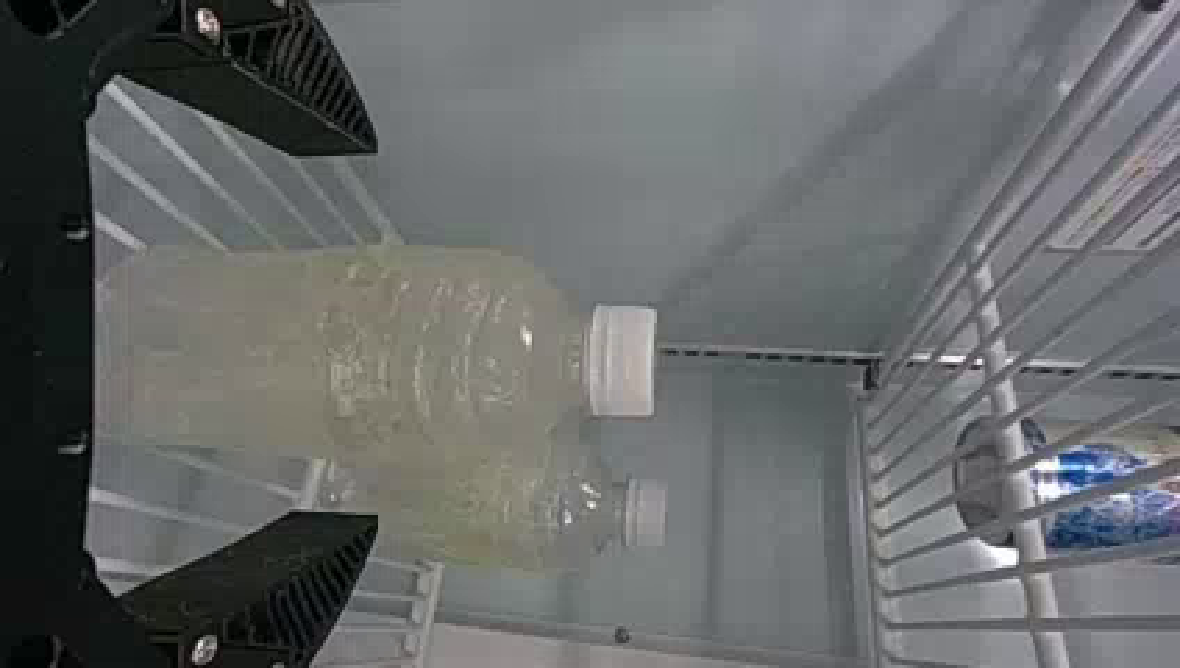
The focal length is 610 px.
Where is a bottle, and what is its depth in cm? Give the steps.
Position in the image: (338, 354)
Edge pixels: (375, 246), (375, 452)
Size in pixels = 452 - 246 = 206 px
Actual size ≈ 5.3 cm
Depth = focal length · actual size / size in pixels = 610 · 5.3 / 206 = 15.7 cm
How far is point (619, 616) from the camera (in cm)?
39.2
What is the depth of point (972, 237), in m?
0.260
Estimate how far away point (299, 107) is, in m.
0.141
